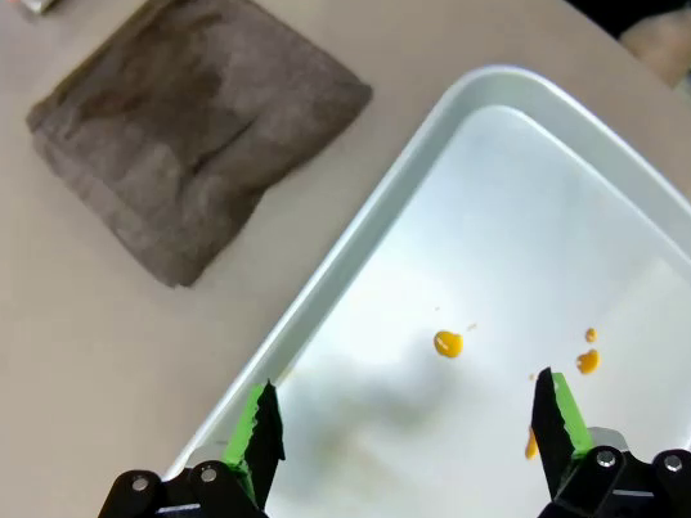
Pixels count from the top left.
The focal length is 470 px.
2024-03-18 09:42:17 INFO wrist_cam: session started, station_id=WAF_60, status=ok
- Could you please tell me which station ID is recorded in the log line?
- The station ID in the log line is WAF_60.
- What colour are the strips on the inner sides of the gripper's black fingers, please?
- Bright green
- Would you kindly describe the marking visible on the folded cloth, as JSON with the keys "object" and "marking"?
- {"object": "folded cloth", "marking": "darker patches"}
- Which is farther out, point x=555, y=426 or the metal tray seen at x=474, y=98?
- The metal tray seen at x=474, y=98
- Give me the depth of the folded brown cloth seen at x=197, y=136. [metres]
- 0.25 metres
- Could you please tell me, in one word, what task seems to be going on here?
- Cleaning
